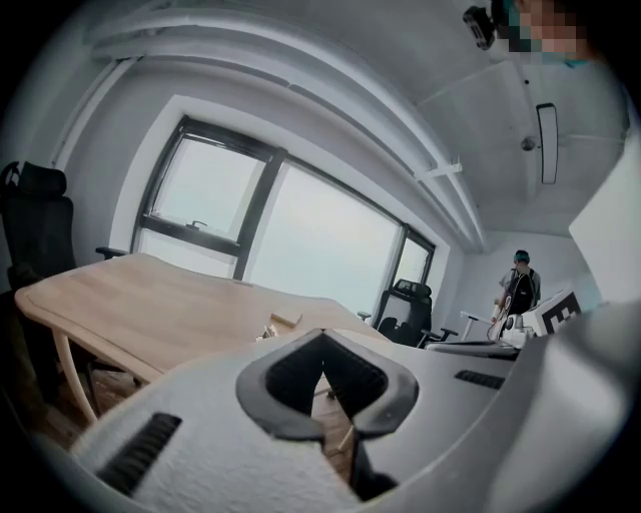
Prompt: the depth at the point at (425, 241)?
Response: The point at (425, 241) is at a depth of 2.06 metres.

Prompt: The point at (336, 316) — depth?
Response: Looking through the camera, the point at (336, 316) is about 0.82 metres away.

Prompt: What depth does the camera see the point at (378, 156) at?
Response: Looking through the camera, the point at (378, 156) is about 1.18 metres away.

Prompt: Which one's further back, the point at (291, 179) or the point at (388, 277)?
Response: Given the point at (291, 179) and the point at (388, 277), the farther one from the lens is the point at (388, 277).

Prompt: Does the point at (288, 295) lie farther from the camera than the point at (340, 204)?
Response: No

